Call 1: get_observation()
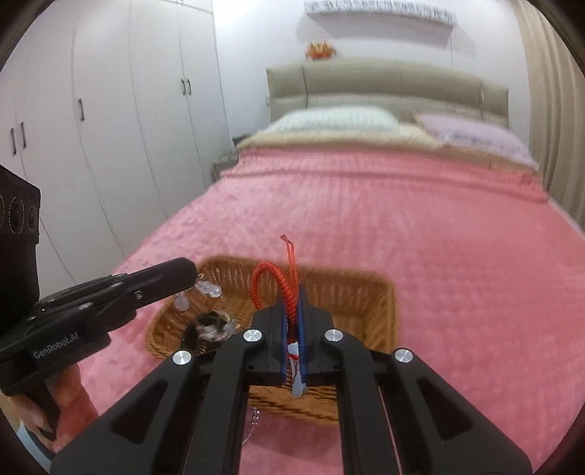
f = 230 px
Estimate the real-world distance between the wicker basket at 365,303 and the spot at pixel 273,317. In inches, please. 8.6
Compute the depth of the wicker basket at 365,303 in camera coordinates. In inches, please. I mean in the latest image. 10.9
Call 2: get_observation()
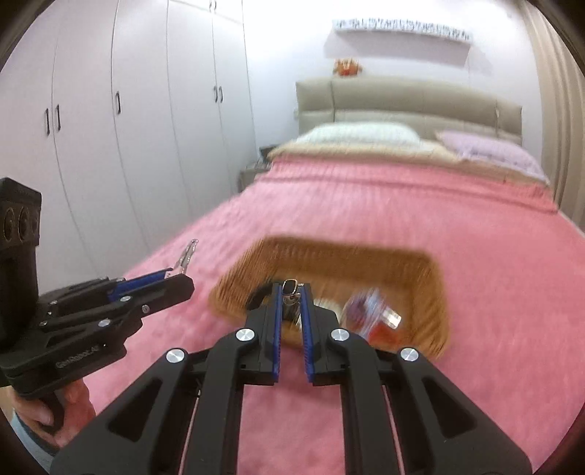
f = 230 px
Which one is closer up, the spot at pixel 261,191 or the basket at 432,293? basket at 432,293
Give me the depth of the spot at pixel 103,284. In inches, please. 5.3
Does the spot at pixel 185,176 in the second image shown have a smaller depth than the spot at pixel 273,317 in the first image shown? no
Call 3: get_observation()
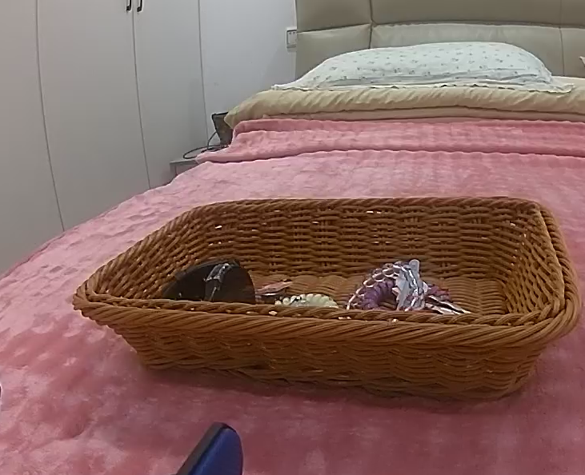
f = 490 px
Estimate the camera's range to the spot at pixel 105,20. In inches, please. 60.1
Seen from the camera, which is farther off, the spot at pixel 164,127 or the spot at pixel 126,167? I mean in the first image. spot at pixel 164,127
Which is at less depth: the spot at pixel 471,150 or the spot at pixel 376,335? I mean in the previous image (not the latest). spot at pixel 376,335
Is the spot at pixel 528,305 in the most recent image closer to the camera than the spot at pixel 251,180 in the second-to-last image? yes
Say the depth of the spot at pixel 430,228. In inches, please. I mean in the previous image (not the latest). 19.2
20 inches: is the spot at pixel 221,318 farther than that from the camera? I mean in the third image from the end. no
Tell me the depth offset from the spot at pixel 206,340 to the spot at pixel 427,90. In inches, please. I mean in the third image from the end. 33.0
